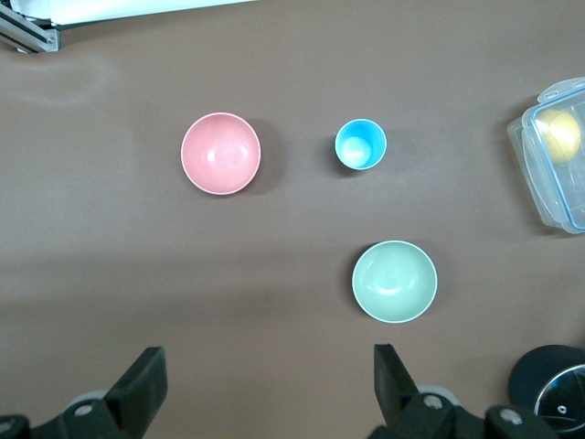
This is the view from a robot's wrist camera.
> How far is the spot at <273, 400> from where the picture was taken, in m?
0.653 meters
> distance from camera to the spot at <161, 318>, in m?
0.666 meters
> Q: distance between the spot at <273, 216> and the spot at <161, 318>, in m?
0.290 meters
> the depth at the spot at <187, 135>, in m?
0.605 meters
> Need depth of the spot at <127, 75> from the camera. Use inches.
25.7 inches
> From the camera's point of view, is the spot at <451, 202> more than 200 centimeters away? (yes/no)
No
